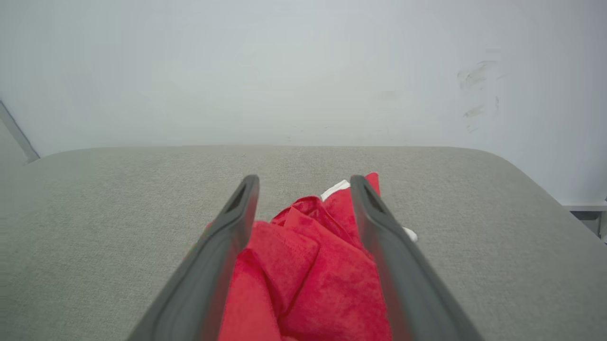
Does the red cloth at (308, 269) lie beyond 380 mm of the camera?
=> no
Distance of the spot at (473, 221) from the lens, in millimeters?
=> About 288 mm.
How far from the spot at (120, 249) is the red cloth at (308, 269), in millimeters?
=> ~240 mm
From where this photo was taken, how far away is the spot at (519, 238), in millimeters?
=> Roughly 265 mm from the viewpoint.
